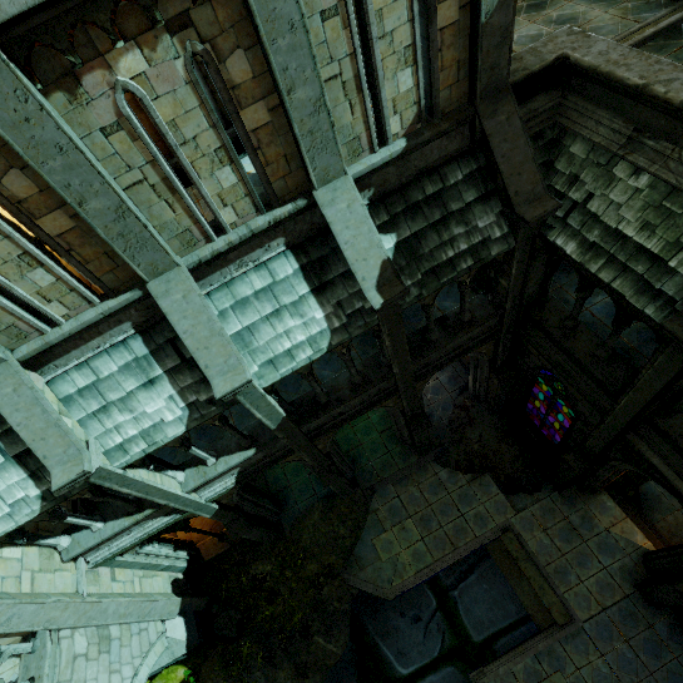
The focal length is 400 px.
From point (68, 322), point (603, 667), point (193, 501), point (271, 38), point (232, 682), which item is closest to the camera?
point (271, 38)

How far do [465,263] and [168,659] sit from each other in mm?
14109

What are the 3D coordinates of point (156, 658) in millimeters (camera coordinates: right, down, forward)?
(-5248, 8974, 11030)

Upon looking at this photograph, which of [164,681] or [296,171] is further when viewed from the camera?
[164,681]

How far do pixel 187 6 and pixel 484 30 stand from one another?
4277 millimetres

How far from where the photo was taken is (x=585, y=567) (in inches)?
478

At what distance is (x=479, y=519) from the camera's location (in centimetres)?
1351

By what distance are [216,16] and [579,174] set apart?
6594mm

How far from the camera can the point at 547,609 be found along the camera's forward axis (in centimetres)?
1195

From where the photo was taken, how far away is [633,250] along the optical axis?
6.94 meters

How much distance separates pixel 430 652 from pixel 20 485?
12.1 m

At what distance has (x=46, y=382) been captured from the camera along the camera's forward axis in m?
7.24

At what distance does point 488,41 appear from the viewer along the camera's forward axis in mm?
6349

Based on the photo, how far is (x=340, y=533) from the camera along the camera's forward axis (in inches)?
553

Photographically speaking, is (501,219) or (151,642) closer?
(501,219)

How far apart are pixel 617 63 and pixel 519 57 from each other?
1.64 meters

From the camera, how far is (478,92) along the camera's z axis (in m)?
6.88

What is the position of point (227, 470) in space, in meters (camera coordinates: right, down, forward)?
(-2.89, 3.28, 10.02)

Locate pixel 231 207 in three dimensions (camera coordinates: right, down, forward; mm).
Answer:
(-1822, -2200, 6653)

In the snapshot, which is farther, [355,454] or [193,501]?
[355,454]

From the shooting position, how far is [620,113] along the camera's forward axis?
23.3 feet

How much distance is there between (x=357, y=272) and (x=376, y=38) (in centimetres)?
337

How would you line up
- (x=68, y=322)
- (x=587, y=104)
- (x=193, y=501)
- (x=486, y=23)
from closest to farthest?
(x=486, y=23), (x=68, y=322), (x=587, y=104), (x=193, y=501)
